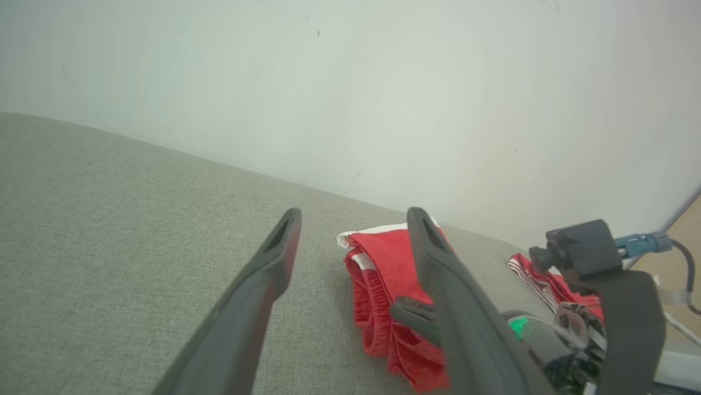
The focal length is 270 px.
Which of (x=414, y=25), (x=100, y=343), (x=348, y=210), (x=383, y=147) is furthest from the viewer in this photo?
(x=383, y=147)

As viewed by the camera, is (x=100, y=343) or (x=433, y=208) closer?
(x=100, y=343)

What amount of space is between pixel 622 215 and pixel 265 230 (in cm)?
122.5

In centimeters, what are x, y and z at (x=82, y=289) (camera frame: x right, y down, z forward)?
(-19.3, 5.8, 17.6)

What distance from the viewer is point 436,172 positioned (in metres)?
0.684

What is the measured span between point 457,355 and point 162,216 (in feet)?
0.970

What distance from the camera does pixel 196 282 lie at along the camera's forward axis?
21.6cm

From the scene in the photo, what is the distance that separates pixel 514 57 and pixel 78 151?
796 millimetres

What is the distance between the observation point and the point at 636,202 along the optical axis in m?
0.881

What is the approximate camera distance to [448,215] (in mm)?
761

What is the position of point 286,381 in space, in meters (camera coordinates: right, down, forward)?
(-0.047, 0.125, 0.185)

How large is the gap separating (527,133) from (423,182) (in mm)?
298

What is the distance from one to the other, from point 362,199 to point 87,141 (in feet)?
1.716

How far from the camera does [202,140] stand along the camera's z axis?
0.547 meters

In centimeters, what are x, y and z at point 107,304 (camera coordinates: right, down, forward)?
(-17.2, 6.8, 17.6)

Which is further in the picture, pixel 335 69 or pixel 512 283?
pixel 335 69

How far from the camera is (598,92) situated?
649 mm

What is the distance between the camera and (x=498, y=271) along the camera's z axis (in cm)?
46.0

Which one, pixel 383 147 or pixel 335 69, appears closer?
pixel 335 69

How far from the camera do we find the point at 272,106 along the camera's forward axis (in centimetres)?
54.1

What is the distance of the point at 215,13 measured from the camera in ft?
1.475

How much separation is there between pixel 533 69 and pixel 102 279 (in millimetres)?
824

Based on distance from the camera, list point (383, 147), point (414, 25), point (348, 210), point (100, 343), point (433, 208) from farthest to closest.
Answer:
1. point (433, 208)
2. point (383, 147)
3. point (414, 25)
4. point (348, 210)
5. point (100, 343)
